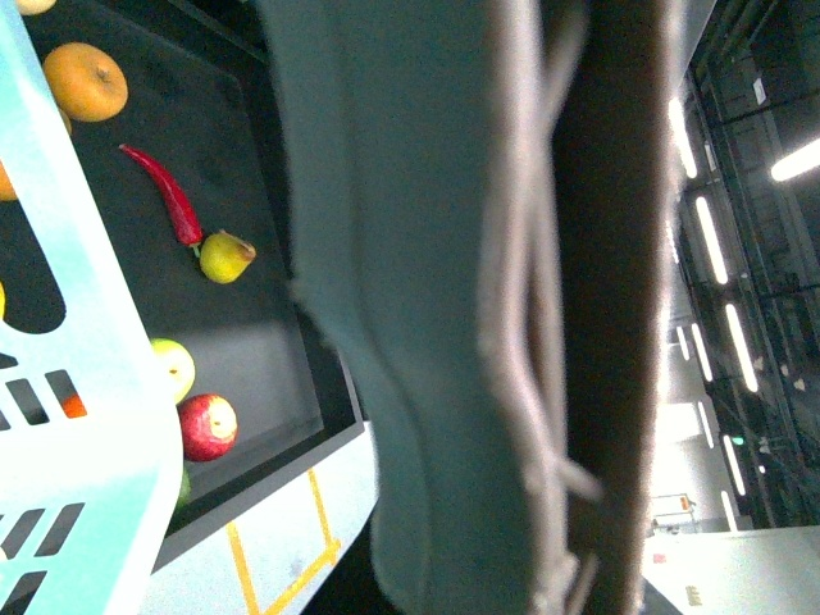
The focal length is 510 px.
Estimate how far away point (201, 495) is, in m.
0.619
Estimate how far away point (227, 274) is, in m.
0.722
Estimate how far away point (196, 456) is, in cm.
59.1
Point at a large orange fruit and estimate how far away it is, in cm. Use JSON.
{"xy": [90, 86], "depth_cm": 55.0}
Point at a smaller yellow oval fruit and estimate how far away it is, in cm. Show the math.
Pixel: (226, 255)
Edges: (212, 280), (236, 237)
Size in pixels = sqrt((236 - 212)^2 + (280 - 237)^2) = 49 px
True size ≈ 6.9 cm
Distance from the camera = focal length * true size / size in pixels = 510 * 6.9 / 49 = 71.8 cm
